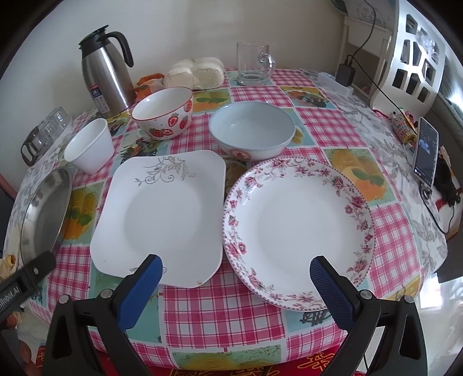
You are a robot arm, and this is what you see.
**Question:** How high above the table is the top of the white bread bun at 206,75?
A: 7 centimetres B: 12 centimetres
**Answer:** A

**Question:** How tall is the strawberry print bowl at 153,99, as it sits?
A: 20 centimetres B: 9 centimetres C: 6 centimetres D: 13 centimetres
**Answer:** C

